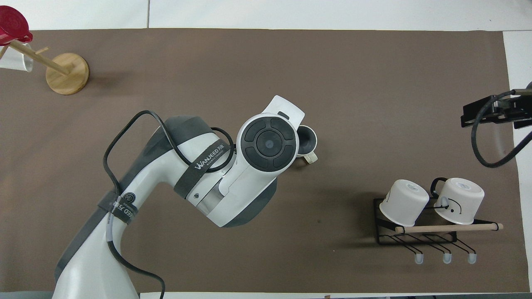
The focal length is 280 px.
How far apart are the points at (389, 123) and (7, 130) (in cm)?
116.9
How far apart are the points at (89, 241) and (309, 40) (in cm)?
79.9
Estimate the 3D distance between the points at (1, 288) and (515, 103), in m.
1.258
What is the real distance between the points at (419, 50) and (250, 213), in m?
0.807
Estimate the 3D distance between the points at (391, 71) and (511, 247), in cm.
61.5
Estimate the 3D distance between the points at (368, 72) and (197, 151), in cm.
69.7
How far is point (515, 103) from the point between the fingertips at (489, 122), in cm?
10.5
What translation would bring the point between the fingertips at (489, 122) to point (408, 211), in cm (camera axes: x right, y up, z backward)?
-4.5, -19.8, -19.6
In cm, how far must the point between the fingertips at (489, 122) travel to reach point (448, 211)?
30.8
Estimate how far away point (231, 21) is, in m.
0.905
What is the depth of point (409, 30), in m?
0.892
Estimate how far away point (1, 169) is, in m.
0.849
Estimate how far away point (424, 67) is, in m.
0.882
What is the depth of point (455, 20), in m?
0.907
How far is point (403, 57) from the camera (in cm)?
88.4
